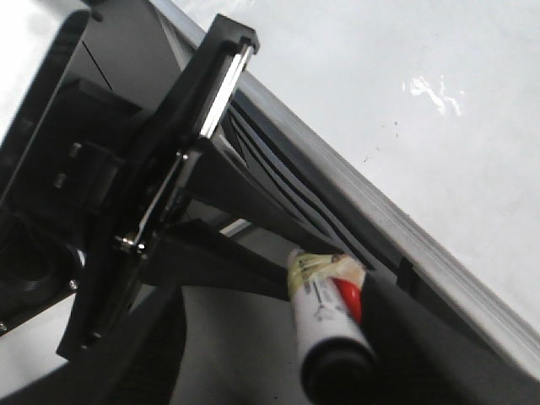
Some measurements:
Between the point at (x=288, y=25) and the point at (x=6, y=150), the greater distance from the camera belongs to the point at (x=288, y=25).
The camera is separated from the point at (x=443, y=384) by 7.8 cm.
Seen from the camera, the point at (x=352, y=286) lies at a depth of 12.8 cm.
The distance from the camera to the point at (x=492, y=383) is 8.5 cm.
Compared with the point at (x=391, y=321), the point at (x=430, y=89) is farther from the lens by 15.2 cm.
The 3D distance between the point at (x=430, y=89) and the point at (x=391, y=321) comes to 18.9 cm.
